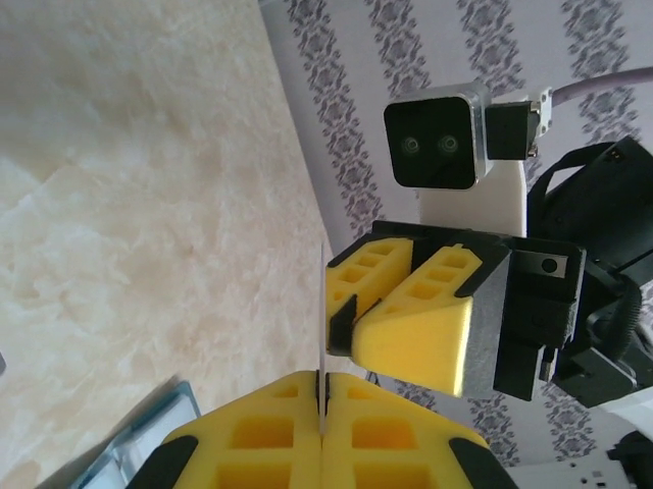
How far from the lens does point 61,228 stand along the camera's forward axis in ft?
0.866

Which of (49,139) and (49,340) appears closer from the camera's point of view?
(49,340)

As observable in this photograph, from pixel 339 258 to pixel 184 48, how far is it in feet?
1.273

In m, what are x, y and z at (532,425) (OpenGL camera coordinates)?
(0.378, -0.316, -0.707)

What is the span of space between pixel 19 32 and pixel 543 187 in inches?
13.87

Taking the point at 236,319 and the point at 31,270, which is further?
the point at 236,319

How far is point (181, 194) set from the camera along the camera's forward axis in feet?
1.264

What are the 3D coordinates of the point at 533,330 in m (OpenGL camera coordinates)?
(0.090, -0.035, -0.168)

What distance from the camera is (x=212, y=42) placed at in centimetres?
50.6

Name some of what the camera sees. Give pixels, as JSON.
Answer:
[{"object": "card", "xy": [322, 295]}]

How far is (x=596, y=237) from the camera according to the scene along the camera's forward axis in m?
0.209

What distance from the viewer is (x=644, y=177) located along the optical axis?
193 mm

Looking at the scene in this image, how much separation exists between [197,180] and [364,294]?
314 millimetres

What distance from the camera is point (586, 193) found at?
8.29 inches

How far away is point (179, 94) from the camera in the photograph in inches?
16.39

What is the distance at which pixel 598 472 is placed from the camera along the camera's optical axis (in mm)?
408

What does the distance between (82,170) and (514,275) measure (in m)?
0.289

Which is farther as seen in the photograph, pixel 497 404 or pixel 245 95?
pixel 497 404
